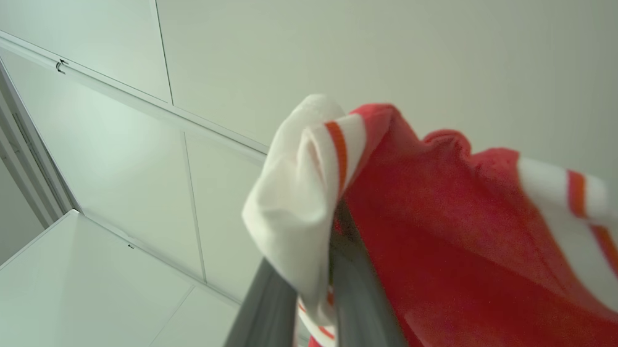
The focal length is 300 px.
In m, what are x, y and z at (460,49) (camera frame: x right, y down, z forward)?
(0.180, -0.147, 0.358)

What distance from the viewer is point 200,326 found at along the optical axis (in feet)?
3.39

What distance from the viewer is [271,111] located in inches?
20.48

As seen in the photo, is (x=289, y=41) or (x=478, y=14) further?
(x=289, y=41)

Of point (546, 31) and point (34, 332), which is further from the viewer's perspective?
point (34, 332)

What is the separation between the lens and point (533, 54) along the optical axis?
33.1 centimetres

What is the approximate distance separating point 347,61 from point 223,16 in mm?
204

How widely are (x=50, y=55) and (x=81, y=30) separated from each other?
152mm

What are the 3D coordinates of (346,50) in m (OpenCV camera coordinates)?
(0.051, -0.167, 0.412)

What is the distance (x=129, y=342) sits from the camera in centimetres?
98.6

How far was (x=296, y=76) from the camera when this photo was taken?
1.527ft

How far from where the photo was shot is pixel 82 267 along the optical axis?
3.555ft

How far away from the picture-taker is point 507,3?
0.31 meters

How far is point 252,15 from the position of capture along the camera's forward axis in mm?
439

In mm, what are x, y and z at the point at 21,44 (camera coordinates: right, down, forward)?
(-685, -309, 690)

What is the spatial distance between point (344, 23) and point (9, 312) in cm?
134.6

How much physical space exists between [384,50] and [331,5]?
8.9 centimetres

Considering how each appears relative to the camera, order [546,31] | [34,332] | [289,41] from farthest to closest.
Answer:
[34,332] → [289,41] → [546,31]

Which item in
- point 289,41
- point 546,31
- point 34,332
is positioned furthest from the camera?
point 34,332

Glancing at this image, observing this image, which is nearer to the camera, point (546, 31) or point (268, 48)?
point (546, 31)

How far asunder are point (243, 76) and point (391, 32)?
246mm

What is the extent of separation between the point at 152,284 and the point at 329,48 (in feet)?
3.47

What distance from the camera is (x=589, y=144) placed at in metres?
0.36
